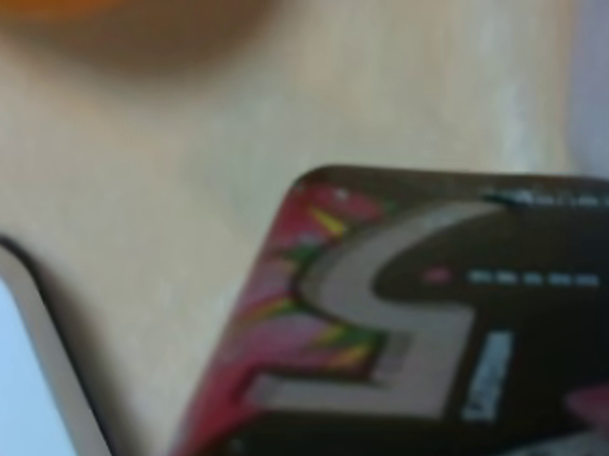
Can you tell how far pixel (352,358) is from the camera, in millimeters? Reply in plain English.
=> Along the camera's viewing axis, pixel (352,358) is 91 millimeters out.
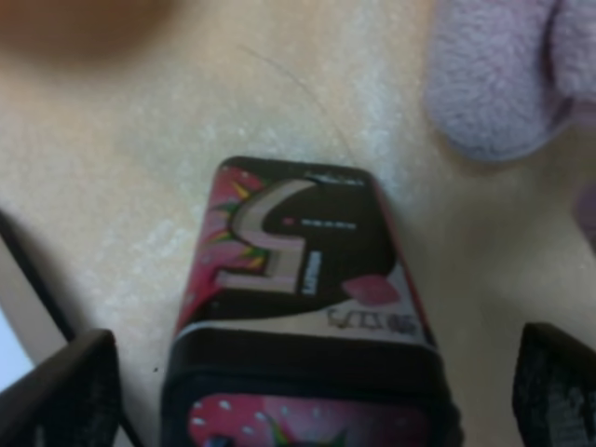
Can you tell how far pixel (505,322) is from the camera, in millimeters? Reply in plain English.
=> Along the camera's viewing axis, pixel (505,322) is 173 millimeters out.
